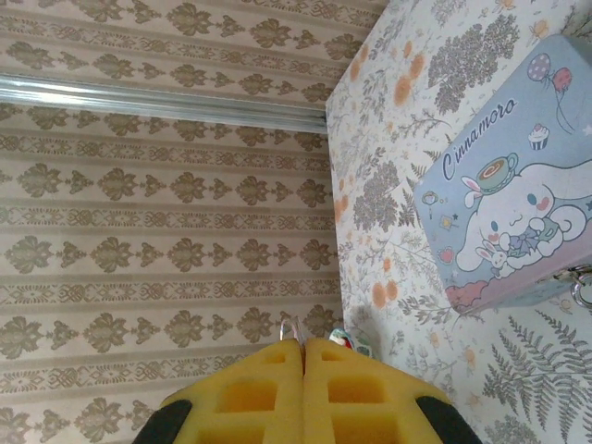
How much distance separates the camera from the pale blue tin @ <509, 213>, in mm? Digits only.
248

depth of pixel <91, 385>
(Unit: mm) Digits only.
617

What's the depth to pixel <392, 104>, in mm? Digits only.
535

